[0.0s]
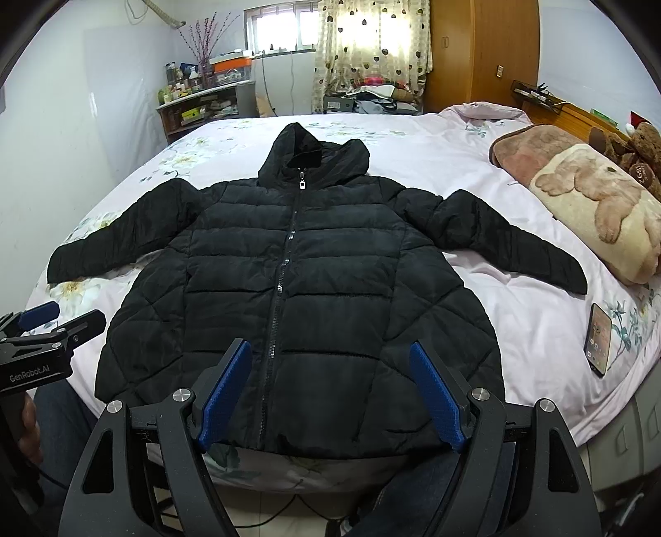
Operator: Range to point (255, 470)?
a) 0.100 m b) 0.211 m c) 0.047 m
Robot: b)
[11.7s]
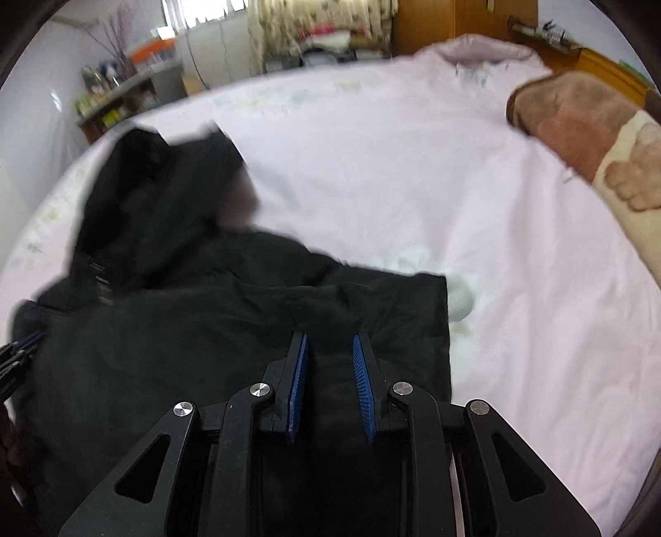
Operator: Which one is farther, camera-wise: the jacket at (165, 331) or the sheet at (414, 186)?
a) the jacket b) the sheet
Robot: b)
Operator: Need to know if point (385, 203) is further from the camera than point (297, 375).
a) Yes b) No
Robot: a)
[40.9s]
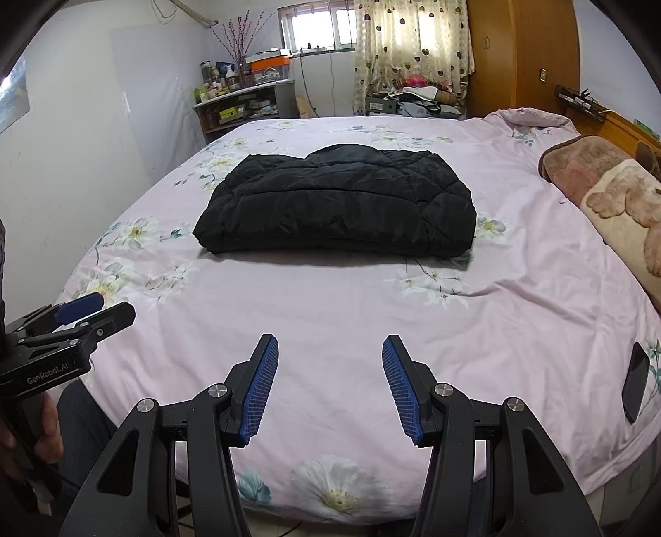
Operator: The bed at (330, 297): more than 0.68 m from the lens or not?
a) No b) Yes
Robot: a)
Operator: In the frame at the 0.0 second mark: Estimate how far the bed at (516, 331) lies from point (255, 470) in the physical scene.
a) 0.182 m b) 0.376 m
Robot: b)
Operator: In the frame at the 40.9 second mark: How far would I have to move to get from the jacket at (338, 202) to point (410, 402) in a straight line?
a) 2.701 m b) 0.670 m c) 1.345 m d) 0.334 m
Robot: d)
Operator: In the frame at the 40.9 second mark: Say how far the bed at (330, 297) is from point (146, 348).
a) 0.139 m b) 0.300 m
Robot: b)
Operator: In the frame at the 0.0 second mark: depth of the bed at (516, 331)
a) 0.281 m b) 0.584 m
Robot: a)
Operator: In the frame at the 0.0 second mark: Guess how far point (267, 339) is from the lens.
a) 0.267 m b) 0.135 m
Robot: a)
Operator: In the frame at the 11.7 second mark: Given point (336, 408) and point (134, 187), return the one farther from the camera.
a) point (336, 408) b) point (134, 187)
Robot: b)
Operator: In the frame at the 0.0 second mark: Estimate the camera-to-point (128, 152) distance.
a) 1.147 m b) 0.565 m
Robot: a)
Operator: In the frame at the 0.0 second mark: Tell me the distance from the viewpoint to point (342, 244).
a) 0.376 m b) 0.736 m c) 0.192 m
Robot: a)
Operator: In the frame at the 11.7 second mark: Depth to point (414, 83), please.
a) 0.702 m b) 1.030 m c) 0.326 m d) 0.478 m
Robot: d)
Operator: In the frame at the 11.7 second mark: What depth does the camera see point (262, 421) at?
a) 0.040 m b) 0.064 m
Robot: b)
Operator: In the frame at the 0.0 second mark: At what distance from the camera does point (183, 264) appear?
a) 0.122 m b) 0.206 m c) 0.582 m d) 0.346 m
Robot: d)
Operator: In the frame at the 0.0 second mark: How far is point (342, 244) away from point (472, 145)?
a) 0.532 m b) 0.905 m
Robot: b)
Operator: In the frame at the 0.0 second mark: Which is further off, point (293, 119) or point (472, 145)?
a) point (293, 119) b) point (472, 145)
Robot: a)
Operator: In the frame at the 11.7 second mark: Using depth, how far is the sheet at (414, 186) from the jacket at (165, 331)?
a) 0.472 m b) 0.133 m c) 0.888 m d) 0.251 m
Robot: d)
